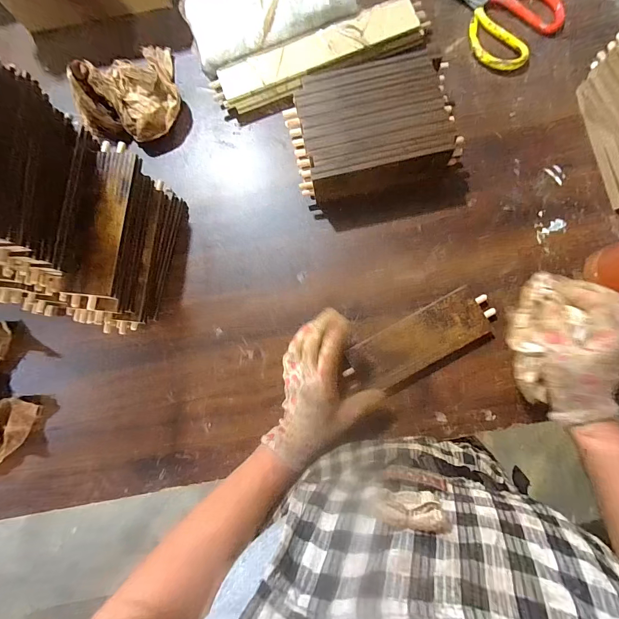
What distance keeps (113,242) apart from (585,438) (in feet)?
1.725

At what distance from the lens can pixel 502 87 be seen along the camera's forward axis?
469 mm

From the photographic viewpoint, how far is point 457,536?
19.7 cm

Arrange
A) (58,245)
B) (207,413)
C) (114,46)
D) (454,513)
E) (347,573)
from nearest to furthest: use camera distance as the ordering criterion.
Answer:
(347,573)
(454,513)
(58,245)
(207,413)
(114,46)

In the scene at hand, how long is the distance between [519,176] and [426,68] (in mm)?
185

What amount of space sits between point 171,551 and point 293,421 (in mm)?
164

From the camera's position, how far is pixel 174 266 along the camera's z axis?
47.7 centimetres

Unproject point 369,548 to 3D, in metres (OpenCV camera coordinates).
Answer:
(0.035, 0.141, 0.198)

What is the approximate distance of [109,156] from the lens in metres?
0.411

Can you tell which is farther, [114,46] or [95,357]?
[114,46]

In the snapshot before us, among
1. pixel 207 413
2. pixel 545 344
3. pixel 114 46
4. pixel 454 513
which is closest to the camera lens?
pixel 454 513

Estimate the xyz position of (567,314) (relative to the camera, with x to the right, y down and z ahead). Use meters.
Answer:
(0.251, 0.005, 0.323)

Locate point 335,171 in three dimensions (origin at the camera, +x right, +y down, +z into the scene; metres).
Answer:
(0.032, -0.169, 0.413)

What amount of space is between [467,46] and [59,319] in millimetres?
690

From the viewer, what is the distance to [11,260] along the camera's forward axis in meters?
0.362

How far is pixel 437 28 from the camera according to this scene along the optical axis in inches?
19.06

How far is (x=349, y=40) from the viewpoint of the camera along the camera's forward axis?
1.522 feet

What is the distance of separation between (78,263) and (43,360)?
19.0cm

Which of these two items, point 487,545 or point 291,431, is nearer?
point 487,545

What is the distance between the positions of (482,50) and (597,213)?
274mm

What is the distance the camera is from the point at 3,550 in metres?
1.219

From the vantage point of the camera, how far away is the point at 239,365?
17.93 inches

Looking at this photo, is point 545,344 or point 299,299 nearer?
point 545,344
